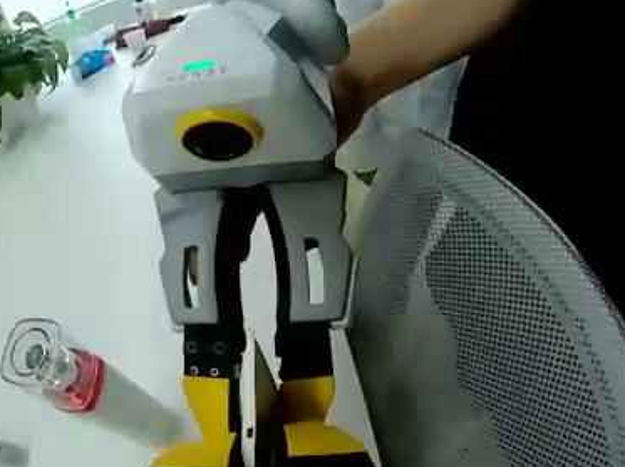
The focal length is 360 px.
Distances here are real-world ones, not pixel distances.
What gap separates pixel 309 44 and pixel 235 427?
0.487ft

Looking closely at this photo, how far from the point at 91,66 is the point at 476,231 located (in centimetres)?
115.2

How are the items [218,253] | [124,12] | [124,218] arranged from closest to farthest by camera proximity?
[218,253] < [124,218] < [124,12]

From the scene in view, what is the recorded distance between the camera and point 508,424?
218 mm

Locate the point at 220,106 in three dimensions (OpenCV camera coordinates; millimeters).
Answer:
(-25, -36, 94)

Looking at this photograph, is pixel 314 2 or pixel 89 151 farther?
pixel 89 151

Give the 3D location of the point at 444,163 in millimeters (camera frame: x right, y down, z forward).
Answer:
(99, -52, 247)

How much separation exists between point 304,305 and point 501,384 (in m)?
0.20

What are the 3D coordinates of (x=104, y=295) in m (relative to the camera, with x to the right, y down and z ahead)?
(-0.229, 0.068, 0.341)

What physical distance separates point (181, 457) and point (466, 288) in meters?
0.23

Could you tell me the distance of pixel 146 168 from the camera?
122 millimetres

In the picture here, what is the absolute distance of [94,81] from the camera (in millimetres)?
830

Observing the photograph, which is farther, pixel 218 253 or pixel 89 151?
pixel 89 151

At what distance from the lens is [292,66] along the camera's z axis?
9.4 cm

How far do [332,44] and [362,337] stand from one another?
264 millimetres

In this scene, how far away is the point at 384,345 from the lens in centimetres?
30.5

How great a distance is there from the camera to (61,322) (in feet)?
1.04

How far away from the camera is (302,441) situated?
90 mm

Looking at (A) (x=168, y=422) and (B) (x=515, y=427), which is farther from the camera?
(A) (x=168, y=422)

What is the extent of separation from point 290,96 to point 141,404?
21.9cm

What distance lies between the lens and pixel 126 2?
159.3cm

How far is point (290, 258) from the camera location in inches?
5.57

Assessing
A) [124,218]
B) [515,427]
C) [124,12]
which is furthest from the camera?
[124,12]
